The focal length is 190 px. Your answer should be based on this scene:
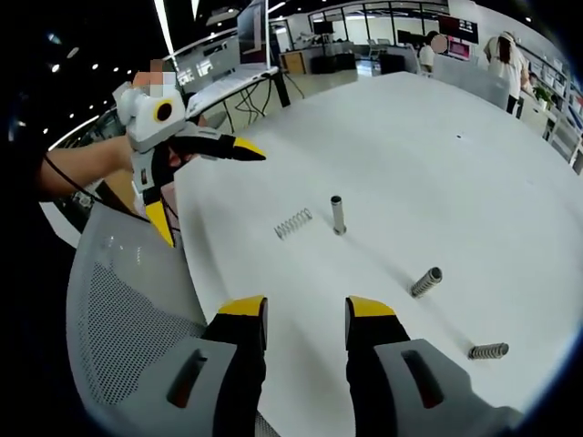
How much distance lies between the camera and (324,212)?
0.861ft

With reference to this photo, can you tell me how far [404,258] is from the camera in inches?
7.66

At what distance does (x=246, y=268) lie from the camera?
0.774ft

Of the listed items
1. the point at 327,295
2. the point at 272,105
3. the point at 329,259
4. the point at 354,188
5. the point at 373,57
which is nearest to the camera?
the point at 327,295

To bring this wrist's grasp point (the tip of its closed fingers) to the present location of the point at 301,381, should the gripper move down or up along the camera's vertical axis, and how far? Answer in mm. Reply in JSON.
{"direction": "down", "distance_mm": 102}

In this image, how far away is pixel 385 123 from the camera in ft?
1.26

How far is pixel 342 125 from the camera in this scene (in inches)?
16.11

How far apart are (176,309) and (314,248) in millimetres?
210

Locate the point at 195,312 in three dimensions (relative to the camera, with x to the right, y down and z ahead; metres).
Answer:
(-0.150, 0.140, 0.223)

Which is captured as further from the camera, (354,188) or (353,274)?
(354,188)

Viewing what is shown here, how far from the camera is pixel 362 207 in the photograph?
0.25 meters

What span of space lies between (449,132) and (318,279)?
1.458ft

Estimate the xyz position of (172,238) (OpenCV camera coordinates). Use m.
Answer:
(-0.114, 0.021, 0.146)

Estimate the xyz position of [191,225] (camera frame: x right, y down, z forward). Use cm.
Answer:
(-19.8, 1.8, 31.4)

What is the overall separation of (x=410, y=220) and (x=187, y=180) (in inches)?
19.03

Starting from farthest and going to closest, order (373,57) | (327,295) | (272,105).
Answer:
(373,57) > (272,105) > (327,295)

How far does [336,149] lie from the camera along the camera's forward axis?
349 millimetres

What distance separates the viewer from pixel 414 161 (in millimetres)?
286

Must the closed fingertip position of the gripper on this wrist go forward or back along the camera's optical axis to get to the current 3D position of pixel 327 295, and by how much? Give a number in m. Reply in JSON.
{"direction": "forward", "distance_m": 0.067}

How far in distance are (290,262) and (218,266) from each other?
4.15 inches

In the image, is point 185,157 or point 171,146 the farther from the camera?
point 185,157

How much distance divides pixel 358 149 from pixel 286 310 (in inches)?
11.68

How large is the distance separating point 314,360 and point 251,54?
0.71 m

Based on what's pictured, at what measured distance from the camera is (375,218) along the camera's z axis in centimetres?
23.7

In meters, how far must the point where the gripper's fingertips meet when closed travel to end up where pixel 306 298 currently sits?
0.08

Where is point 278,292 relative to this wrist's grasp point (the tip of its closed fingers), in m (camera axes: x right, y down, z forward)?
(-0.028, 0.026, 0.081)

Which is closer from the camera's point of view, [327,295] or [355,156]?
[327,295]
